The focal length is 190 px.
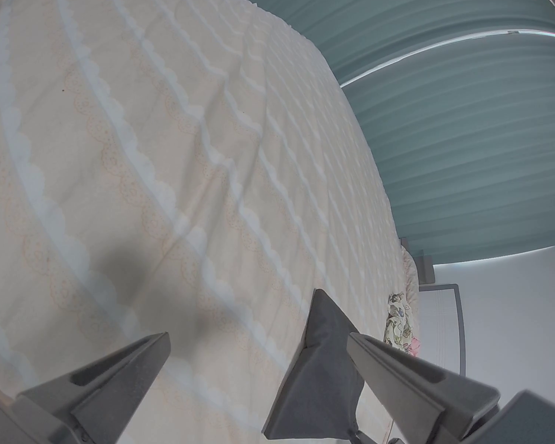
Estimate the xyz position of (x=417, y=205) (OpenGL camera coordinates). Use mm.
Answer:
(1196, 164, -1466)

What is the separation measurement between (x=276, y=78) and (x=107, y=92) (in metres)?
0.33

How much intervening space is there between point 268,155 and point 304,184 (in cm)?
8.9

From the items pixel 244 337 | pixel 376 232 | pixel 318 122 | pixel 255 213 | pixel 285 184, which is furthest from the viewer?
pixel 376 232

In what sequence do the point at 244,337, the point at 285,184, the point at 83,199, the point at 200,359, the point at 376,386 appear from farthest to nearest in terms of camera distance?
the point at 285,184 → the point at 244,337 → the point at 200,359 → the point at 83,199 → the point at 376,386

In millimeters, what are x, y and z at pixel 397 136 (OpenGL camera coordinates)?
(898, 648, -1278)

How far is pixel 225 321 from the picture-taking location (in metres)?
0.15

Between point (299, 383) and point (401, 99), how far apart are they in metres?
1.65

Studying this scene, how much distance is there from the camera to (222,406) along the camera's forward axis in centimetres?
11.9

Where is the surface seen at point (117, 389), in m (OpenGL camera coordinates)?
(-0.052, -0.054, -0.035)

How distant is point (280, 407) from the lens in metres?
0.16

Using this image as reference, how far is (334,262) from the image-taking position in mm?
344

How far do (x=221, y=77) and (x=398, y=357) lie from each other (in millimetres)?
308

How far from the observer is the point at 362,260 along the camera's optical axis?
0.48m

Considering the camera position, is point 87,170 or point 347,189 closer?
point 87,170

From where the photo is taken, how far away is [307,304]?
0.25 metres

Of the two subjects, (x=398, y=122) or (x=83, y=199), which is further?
(x=398, y=122)

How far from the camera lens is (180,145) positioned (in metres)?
0.15

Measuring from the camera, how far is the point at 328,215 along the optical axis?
1.185 feet

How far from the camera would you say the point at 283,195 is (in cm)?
25.8

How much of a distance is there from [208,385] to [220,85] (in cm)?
31.8

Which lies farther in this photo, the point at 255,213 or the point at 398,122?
the point at 398,122

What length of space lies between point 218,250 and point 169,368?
104 millimetres
